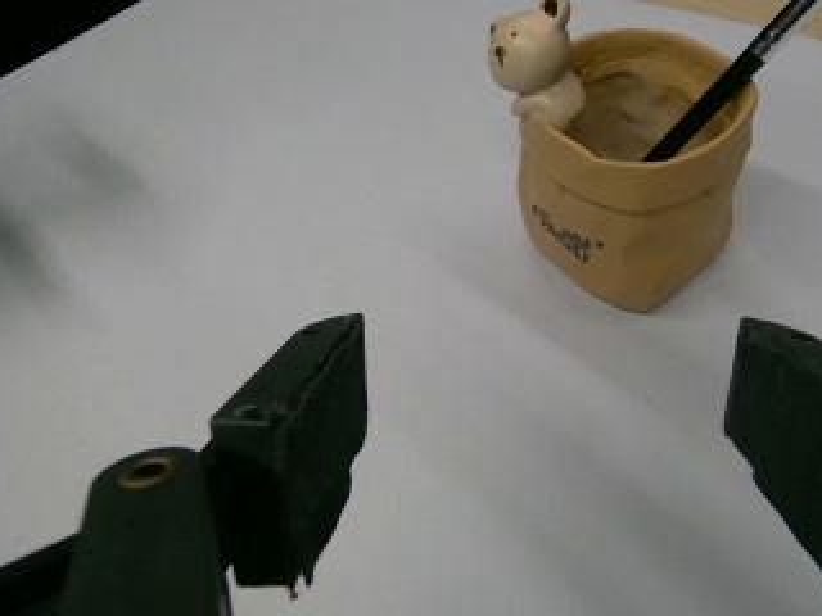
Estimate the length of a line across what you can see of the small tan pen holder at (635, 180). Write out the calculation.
Real size ≈ 7.3 cm
Edge pixels: (523, 141), (733, 190)
Size in the image = √((733 − 523)² + (190 − 141)²) = 216 px
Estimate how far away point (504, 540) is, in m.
0.182
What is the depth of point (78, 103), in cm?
43.0
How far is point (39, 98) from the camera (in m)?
0.447
